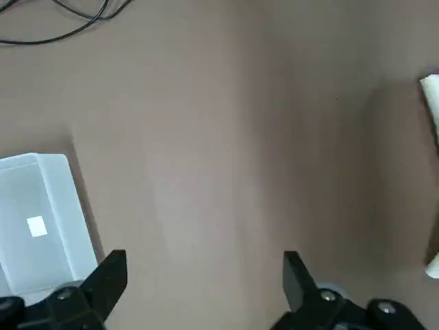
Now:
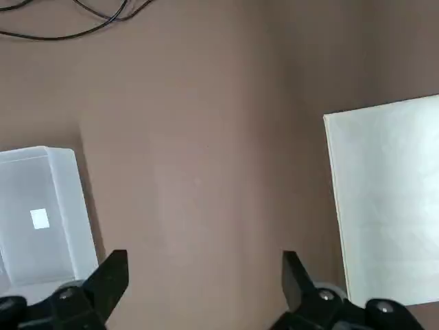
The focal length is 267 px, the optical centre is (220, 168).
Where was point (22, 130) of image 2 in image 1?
[13, 138]
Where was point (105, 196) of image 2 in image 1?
[101, 199]
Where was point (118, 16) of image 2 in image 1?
[101, 16]
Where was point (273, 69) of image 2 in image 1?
[263, 59]
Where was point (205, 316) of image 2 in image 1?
[209, 315]
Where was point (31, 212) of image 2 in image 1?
[28, 220]
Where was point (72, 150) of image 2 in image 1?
[64, 156]
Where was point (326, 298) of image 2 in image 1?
on the gripper
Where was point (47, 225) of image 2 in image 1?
[45, 232]
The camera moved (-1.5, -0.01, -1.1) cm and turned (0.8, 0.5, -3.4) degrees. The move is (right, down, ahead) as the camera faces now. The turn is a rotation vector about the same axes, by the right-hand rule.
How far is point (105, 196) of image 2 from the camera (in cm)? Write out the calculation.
Same point in image 1: (101, 199)
Lens distortion: small
Corrected for the turn = (101, 199) rotated by (-0.8, -0.5, 3.4) degrees = (96, 196)
Shift in x = 96 - 105 = -9 px, too small to triangulate
Depth by eye ≈ 60.9 cm
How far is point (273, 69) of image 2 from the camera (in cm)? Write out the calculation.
Same point in image 1: (263, 59)
Lens distortion: small
Corrected for the turn = (263, 59) rotated by (-0.8, -0.5, 3.4) degrees = (267, 66)
Shift in x = 267 - 273 = -6 px, too small to triangulate
Depth by eye ≈ 57.0 cm
